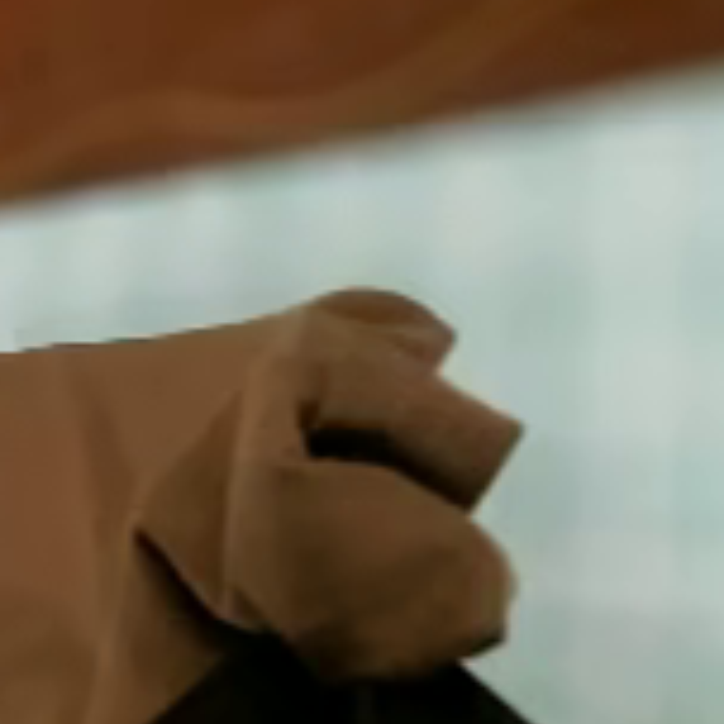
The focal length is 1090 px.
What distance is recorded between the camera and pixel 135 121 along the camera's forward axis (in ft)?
2.021

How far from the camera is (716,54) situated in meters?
0.471

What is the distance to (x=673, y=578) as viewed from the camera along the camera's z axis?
1.449 feet

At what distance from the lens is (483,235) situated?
500 mm

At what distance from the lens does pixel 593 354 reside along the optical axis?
18.42 inches

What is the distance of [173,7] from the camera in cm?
59.7

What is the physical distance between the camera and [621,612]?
17.71 inches

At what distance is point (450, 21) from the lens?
0.529m

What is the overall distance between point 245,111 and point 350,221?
96 mm

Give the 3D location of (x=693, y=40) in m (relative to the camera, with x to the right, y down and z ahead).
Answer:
(0.140, -0.136, 0.476)

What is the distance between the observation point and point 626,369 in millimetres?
461

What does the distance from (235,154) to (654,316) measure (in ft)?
0.800

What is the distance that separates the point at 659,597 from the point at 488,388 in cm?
11.5

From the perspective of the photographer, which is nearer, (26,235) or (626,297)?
(626,297)

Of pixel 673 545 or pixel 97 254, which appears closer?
pixel 673 545

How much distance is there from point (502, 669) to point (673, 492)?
106mm

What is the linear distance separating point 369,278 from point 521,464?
11.8 centimetres

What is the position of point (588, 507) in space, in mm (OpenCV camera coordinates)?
(95, 61, 461)

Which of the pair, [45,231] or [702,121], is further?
[45,231]

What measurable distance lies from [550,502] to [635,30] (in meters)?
0.209

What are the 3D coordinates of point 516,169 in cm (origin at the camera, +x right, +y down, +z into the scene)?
(7.0, -8.7, 50.1)
